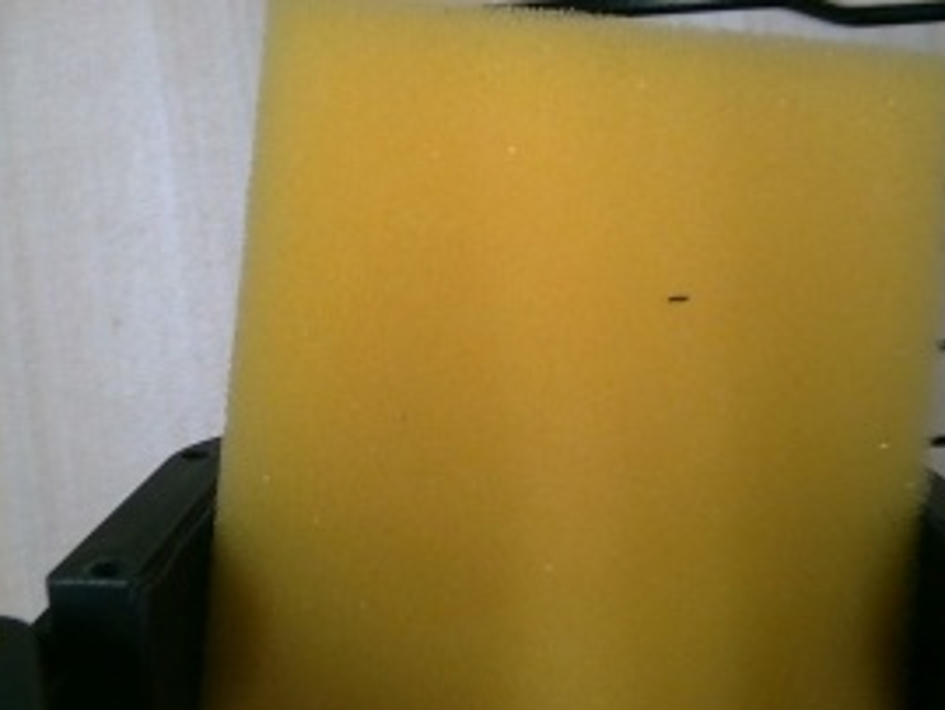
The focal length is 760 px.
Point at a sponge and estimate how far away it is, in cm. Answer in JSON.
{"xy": [575, 351], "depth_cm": 6.2}
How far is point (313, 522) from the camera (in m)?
0.06
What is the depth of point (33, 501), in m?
0.18
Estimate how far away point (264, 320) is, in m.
0.07
